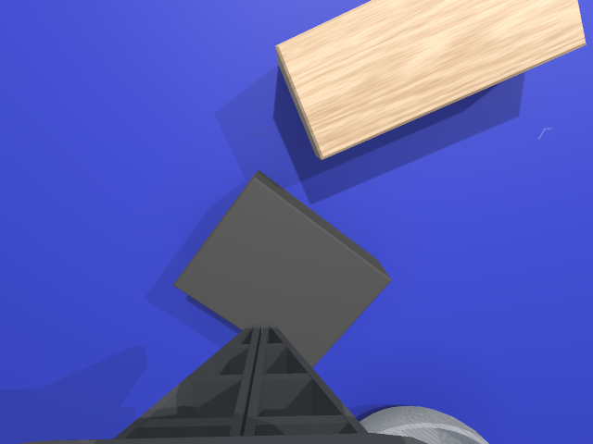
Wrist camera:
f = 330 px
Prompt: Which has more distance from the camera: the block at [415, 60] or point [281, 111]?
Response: point [281, 111]

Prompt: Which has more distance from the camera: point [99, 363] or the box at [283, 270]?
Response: point [99, 363]

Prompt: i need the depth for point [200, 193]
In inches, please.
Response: 6.9 inches

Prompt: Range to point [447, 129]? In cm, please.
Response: 16.9 centimetres

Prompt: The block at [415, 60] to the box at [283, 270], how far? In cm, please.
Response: 10.4 centimetres

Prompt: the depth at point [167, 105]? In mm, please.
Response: 164 millimetres

